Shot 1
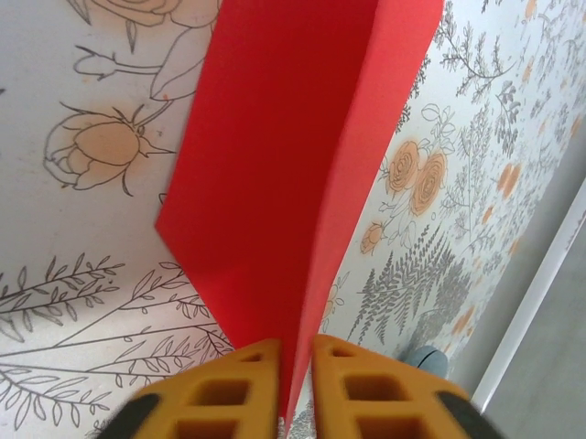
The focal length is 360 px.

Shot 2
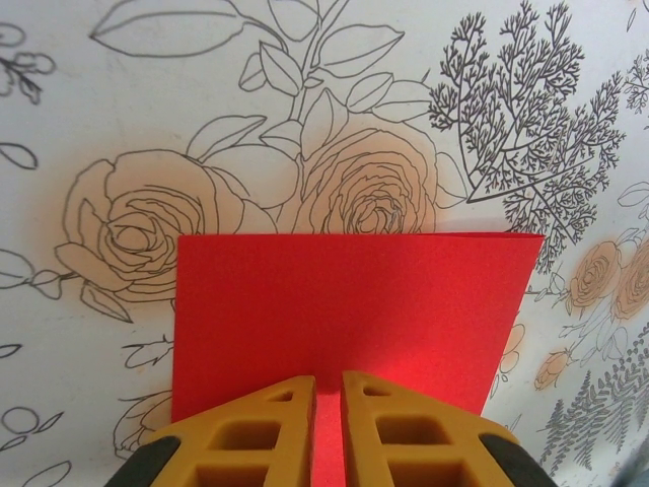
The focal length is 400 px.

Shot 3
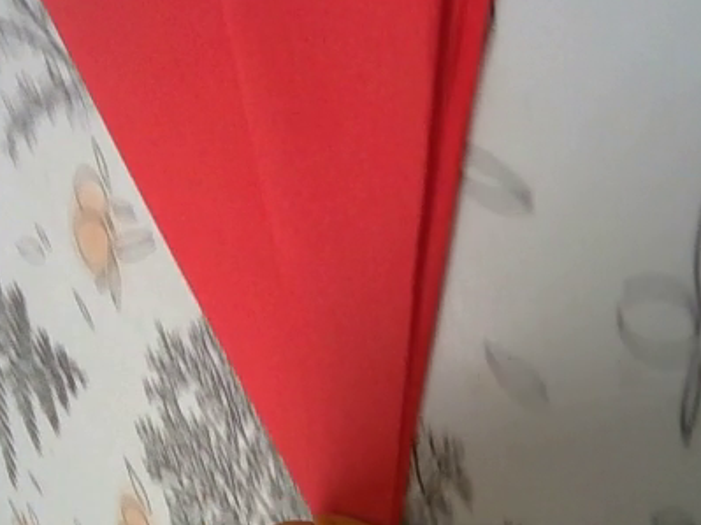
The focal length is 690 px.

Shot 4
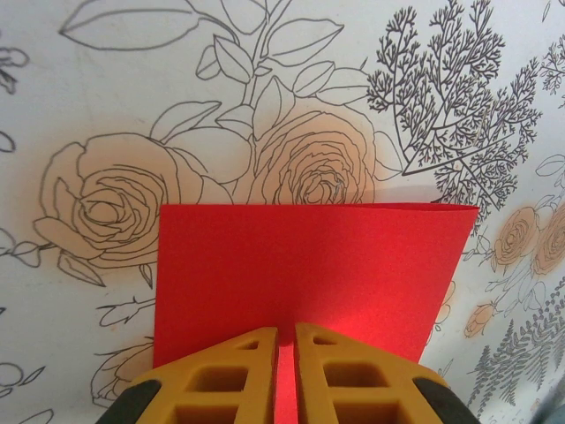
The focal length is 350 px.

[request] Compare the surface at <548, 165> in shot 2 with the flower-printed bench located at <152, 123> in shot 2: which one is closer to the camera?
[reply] The flower-printed bench located at <152, 123> in shot 2.
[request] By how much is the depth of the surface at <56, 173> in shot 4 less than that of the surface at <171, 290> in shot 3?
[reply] 4.7 cm.
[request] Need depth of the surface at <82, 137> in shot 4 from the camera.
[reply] 5.6 cm.
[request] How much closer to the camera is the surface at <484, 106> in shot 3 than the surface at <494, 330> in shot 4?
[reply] 9.8 cm.
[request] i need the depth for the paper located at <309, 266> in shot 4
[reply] 8.7 cm.
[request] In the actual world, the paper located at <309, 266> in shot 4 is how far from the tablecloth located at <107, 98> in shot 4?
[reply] 5.7 cm.
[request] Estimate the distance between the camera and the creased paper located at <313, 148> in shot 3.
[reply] 7.9 cm.
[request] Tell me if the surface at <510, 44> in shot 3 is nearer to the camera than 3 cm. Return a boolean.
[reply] False
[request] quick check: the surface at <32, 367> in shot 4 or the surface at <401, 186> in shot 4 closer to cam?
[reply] The surface at <32, 367> in shot 4.
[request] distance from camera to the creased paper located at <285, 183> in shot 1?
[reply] 7.7 cm.
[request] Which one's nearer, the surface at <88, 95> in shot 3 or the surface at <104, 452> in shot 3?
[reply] The surface at <88, 95> in shot 3.
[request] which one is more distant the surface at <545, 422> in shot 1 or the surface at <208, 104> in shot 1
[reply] The surface at <545, 422> in shot 1.
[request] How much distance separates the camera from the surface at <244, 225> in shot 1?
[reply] 8.0 cm.
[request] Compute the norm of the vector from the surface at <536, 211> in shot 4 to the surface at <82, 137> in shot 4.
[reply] 16.3 cm.
